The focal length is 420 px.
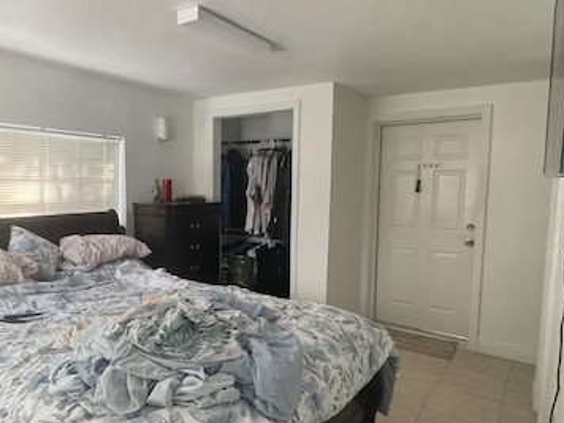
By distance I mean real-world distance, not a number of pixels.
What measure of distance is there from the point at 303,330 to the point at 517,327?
2512mm

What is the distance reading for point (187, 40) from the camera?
2490 millimetres

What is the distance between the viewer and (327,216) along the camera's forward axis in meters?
3.57

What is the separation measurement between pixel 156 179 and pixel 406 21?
8.17 feet

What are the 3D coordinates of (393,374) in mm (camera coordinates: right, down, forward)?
(576, 861, 2225)

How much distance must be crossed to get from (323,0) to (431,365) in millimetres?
2727

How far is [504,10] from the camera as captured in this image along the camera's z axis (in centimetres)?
218

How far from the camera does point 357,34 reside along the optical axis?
96.1 inches

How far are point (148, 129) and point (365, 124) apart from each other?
203 centimetres

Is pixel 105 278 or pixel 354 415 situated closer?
pixel 354 415

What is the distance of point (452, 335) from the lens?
389cm

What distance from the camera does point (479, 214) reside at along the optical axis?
3.69 m

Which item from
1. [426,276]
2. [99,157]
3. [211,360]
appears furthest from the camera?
[426,276]

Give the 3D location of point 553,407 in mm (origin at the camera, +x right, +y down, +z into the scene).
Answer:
(948, 696, 1528)

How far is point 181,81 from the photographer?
3460 mm

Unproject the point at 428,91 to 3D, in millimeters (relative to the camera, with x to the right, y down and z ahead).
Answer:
(1261, -1044, 3835)

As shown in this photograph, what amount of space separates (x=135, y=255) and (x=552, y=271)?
8.73 feet

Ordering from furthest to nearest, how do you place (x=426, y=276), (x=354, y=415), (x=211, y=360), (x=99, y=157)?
(x=426, y=276) → (x=99, y=157) → (x=354, y=415) → (x=211, y=360)

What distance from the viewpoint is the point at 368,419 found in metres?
2.23

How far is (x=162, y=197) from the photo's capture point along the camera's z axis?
3.79 metres

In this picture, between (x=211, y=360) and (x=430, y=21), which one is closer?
(x=211, y=360)

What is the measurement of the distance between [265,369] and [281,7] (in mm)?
1668

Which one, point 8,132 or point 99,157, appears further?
point 99,157
